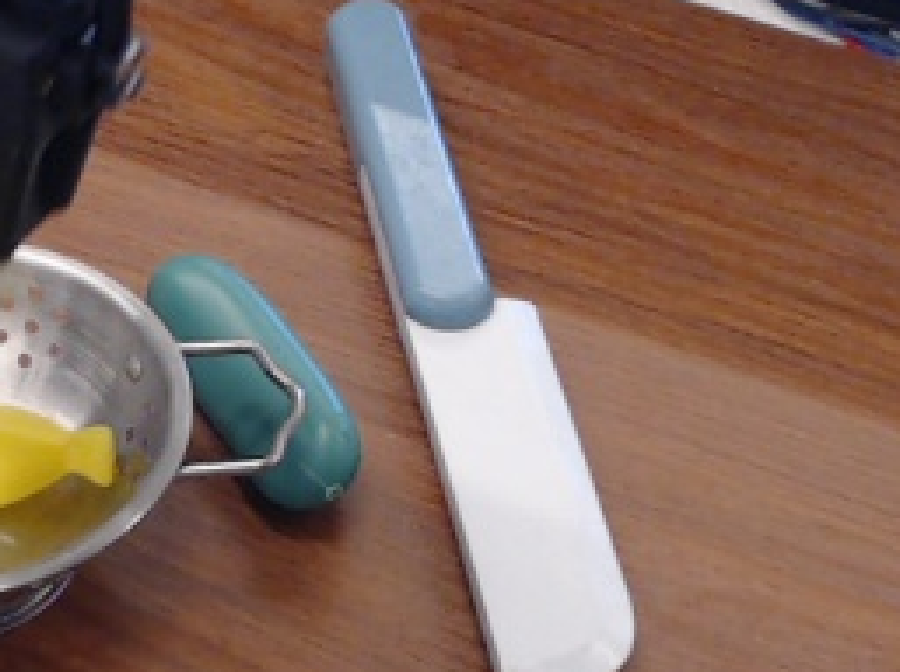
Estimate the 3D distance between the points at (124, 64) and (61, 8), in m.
0.014
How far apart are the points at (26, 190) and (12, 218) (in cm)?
0.7
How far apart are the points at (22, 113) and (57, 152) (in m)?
0.034
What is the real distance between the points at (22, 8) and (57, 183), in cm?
4.7
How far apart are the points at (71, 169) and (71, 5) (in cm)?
4.6
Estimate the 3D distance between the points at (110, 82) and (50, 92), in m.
0.010
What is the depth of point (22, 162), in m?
0.359
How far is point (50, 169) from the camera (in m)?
0.387
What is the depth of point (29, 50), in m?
0.343
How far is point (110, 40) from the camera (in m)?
0.348
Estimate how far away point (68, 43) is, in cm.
35.0
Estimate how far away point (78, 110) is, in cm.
37.7
